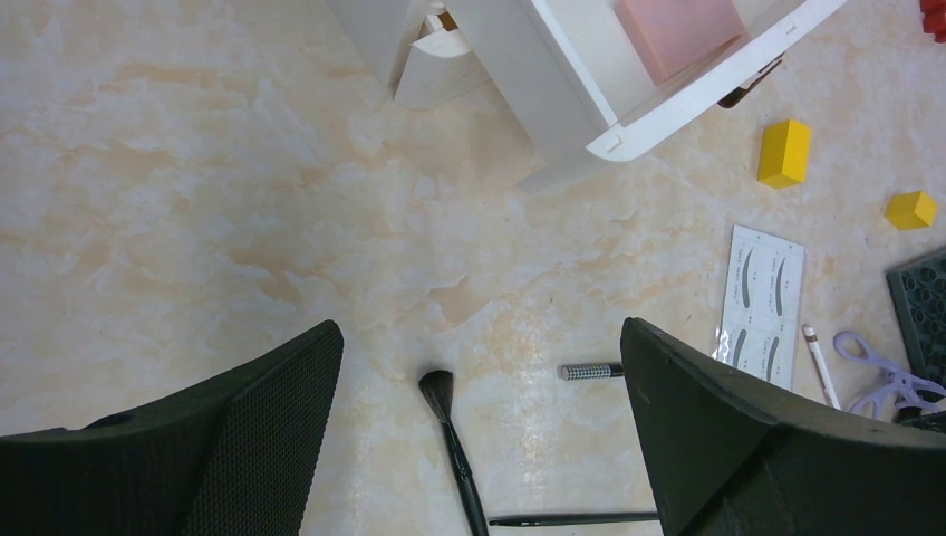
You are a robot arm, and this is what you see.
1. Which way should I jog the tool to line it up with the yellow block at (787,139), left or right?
right
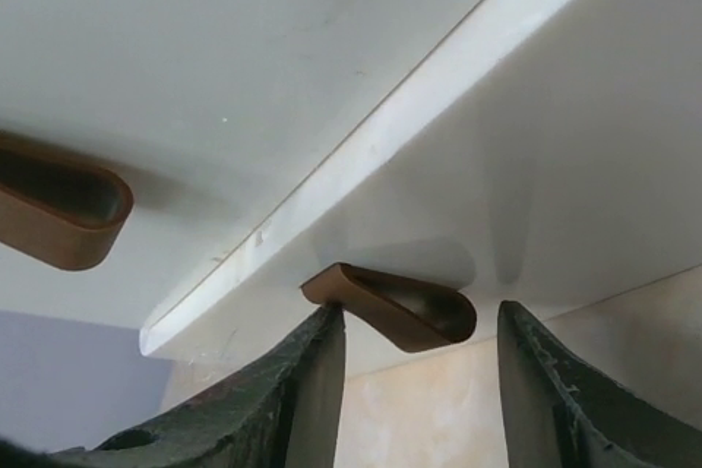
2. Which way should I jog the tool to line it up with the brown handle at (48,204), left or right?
left
